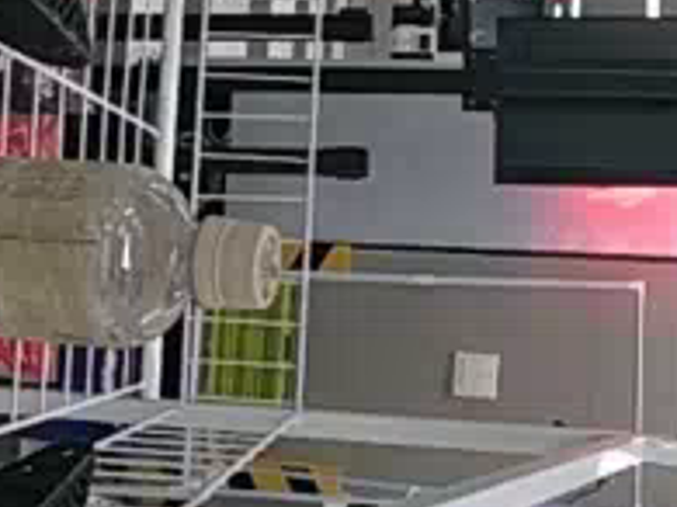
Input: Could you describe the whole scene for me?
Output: A clear plastic bottle with a pale cap lies sideways in the view at the left, among white wire racks. Behind the racks are grey surfaces, dark equipment, something yellow-green and some yellow-and-black striped markings. A pinkish-red glow lights up the right side.
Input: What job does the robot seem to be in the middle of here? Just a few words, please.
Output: Handling a bottle near wire racks
Input: What's the as-the-crow-flies distance from pixel 192,248 to the bottle at 53,251?
Output: 4.3 centimeters
Input: Depth reading at pixel 588,352?
Output: 200.1 centimeters
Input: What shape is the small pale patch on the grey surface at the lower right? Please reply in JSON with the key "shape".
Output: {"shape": "square"}
Input: Could you estimate how far the bottle at 53,251 is from the camera?
Output: 24.3 centimeters
Input: Which one is closer up, pixel 439,123 or pixel 192,248?
Output: Pixel 192,248
